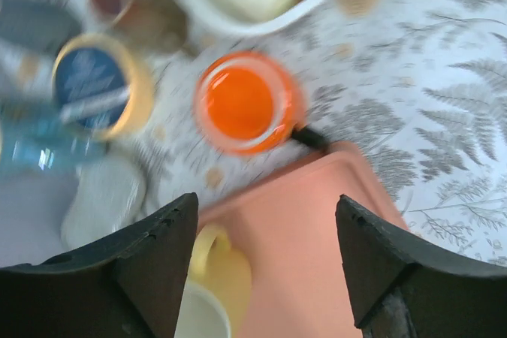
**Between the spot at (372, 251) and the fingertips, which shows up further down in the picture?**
The spot at (372, 251) is further down in the picture.

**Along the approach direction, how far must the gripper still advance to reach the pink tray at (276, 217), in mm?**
I'd say 89 mm.

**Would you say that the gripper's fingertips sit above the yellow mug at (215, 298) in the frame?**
Yes.

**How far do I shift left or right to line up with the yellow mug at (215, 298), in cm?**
I'd say 3.9 cm to the left.

